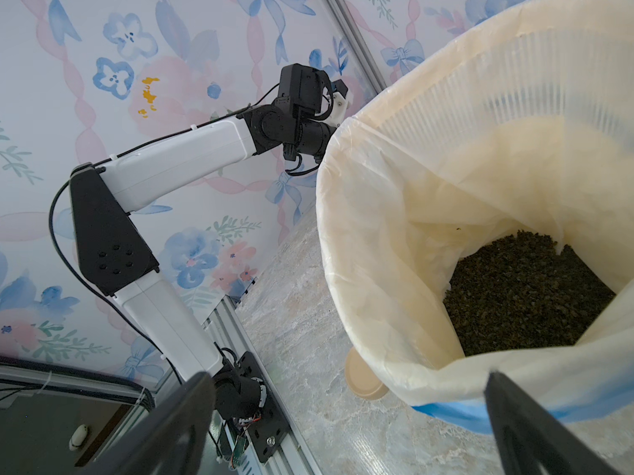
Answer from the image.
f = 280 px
Q1. Which way is the tan lid at (364, 382), left or right of the gripper jaws?
A1. Right

Q2. Distance of the tan lid at (364, 382) from the lens?
A2. 452 mm

